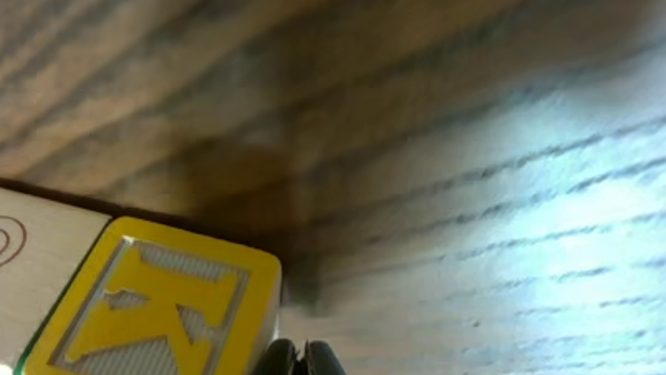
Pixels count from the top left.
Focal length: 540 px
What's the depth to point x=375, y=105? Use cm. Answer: 6.9
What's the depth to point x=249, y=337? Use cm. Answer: 7.7
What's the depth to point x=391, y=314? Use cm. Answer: 9.9
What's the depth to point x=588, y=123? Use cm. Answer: 6.5
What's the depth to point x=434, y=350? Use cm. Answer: 10.5
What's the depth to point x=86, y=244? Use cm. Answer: 8.5
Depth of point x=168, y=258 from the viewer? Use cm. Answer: 8.4
